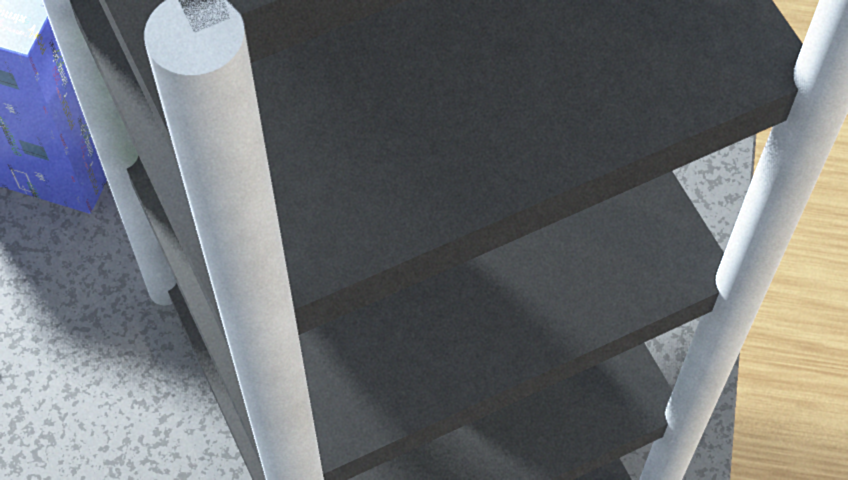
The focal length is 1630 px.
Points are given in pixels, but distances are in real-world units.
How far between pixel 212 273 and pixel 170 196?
0.231 meters

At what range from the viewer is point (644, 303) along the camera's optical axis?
610 millimetres

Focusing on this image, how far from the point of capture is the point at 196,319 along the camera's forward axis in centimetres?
76.4

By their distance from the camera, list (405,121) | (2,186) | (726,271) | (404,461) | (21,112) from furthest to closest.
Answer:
(2,186), (21,112), (404,461), (726,271), (405,121)

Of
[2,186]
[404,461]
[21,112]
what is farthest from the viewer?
[2,186]

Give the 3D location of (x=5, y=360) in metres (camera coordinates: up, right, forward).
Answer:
(-0.069, -0.239, 0.929)

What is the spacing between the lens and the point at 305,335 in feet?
1.981

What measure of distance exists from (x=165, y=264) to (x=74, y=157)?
82 millimetres

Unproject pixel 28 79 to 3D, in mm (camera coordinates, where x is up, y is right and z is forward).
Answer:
(83, -204, 839)

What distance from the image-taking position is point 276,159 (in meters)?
0.472

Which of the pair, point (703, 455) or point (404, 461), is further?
point (703, 455)

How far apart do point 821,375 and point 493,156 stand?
1.255 metres

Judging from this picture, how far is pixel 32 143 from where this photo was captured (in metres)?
0.908

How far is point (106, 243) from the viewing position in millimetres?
962

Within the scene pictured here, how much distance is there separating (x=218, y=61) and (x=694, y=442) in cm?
48.1

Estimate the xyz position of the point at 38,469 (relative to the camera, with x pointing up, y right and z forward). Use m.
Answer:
(-0.127, -0.213, 0.900)

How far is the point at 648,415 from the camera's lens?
2.436 ft

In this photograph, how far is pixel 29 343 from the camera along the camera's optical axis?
934 millimetres

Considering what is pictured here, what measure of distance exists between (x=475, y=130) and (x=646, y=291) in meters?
0.160

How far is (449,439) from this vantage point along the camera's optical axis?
73.7 centimetres

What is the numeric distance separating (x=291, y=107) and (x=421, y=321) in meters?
0.149

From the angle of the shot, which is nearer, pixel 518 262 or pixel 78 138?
pixel 518 262

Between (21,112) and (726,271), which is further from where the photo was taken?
(21,112)
